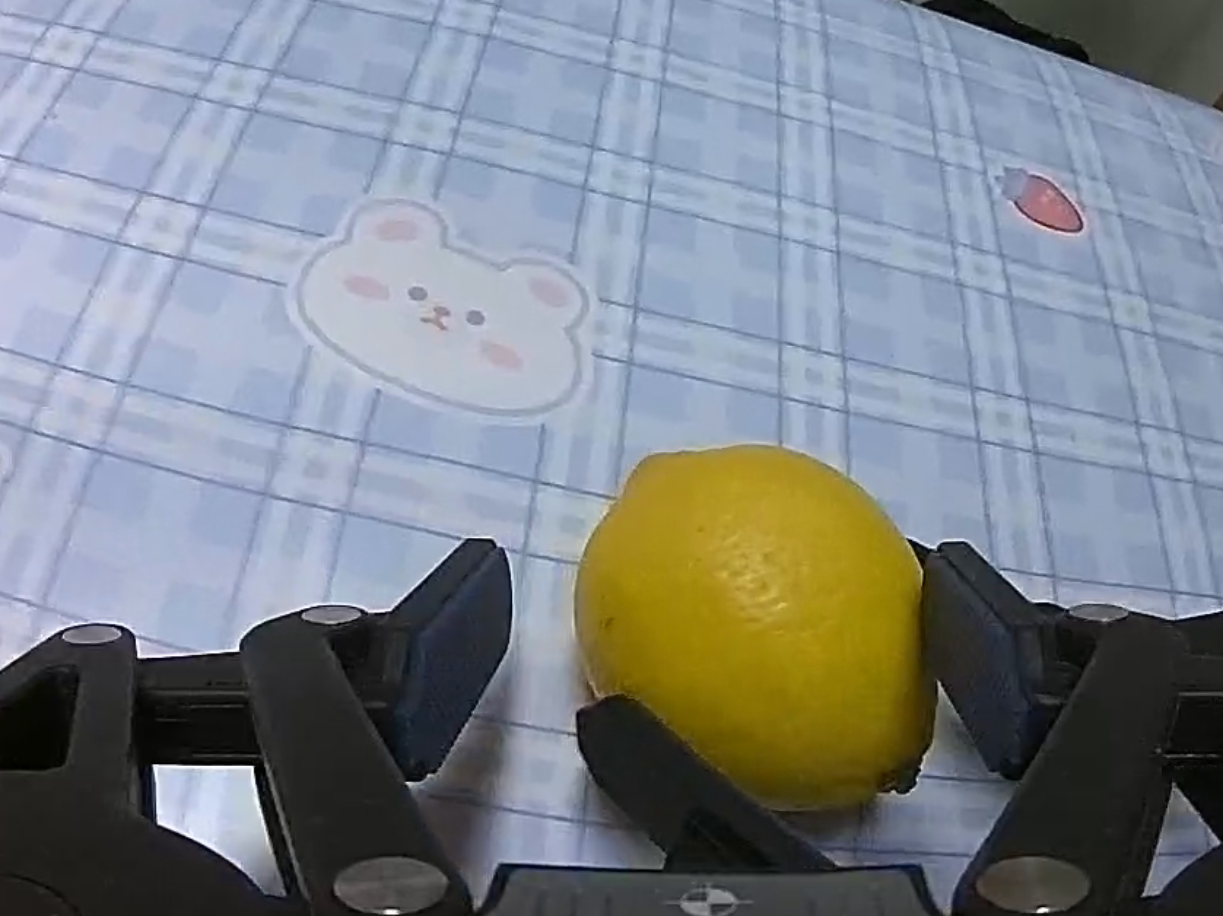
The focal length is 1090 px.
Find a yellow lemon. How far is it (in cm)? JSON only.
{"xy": [750, 622], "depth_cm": 14.3}
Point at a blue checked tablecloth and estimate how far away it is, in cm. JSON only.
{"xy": [588, 76], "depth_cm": 29.4}
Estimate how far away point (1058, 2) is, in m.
1.194
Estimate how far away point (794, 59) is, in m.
0.330
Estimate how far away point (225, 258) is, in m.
0.220
